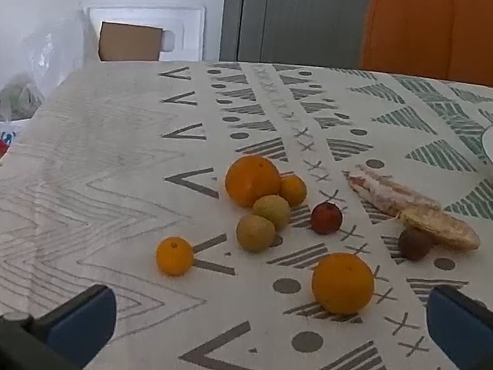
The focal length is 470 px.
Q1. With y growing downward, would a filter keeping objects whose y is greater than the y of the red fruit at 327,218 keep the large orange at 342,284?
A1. Yes.

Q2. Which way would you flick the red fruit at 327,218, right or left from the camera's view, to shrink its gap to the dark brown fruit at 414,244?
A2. Right.

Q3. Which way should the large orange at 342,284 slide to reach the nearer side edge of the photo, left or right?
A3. Right.

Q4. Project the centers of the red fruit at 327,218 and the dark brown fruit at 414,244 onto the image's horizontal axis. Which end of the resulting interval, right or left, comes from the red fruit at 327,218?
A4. Left.

